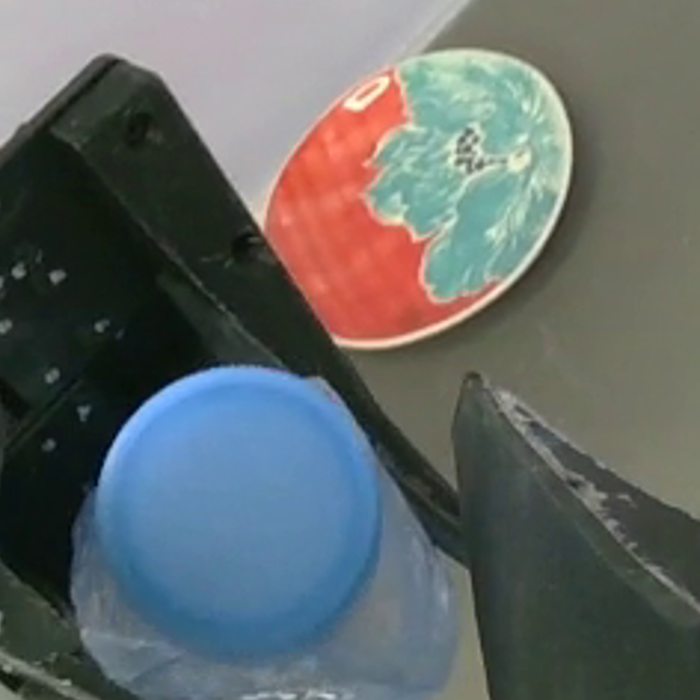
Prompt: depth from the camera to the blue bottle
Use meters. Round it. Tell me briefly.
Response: Around 0.12m.

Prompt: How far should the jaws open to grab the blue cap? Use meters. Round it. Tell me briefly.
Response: Roughly 0.03m.

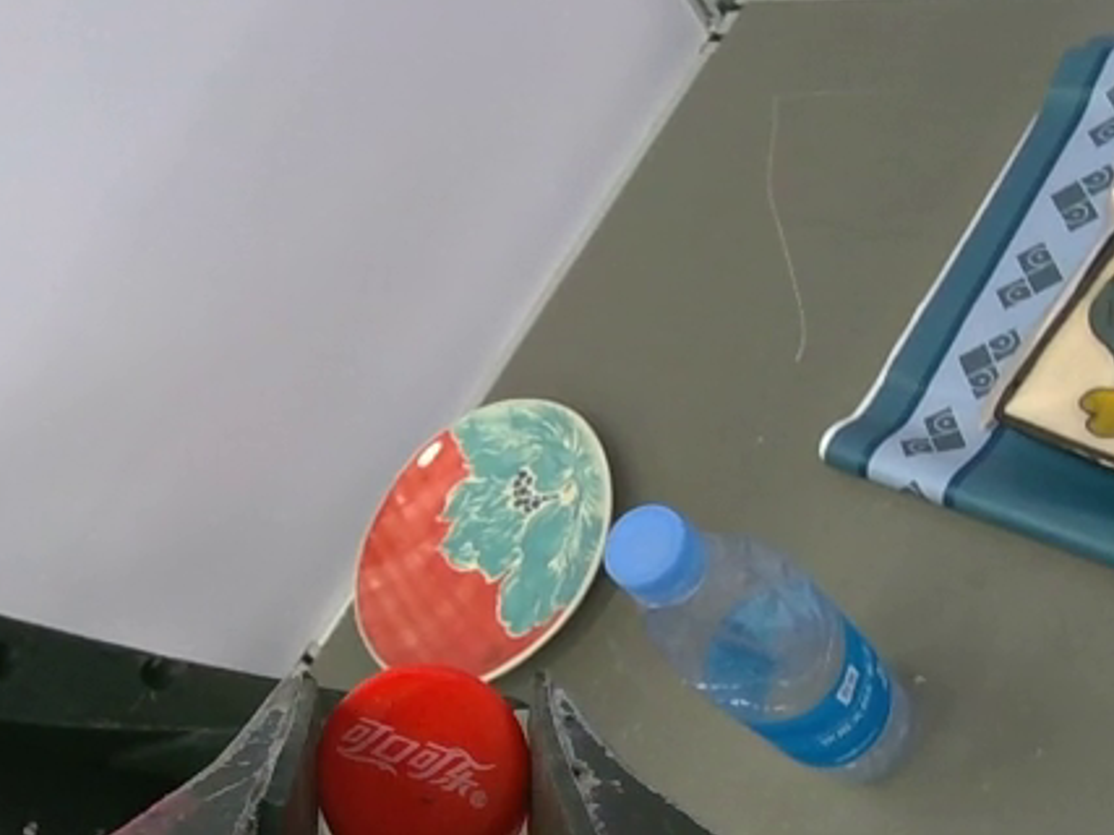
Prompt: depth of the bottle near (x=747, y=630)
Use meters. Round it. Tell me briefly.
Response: Around 0.38m.

